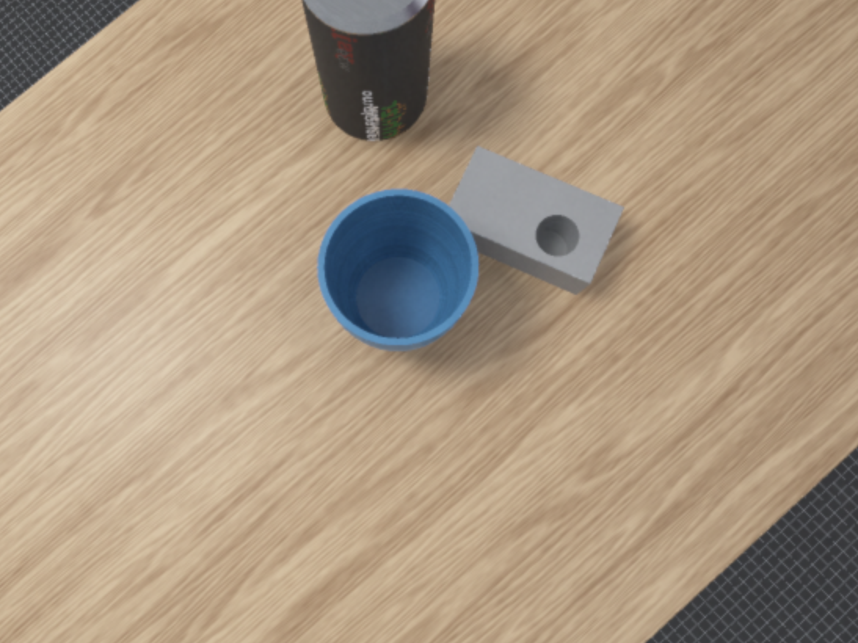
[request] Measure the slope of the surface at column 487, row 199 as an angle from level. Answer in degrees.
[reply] 0°
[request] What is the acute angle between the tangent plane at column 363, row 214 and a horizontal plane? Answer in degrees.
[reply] 87°
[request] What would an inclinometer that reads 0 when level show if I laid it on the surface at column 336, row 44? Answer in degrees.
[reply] 90°
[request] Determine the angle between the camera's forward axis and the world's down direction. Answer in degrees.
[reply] 13°
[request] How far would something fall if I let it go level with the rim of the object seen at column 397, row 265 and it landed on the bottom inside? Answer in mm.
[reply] 67 millimetres
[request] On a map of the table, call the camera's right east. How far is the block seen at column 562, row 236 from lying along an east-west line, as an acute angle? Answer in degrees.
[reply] 24°
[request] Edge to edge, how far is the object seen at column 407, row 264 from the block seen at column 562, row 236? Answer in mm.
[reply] 13 millimetres
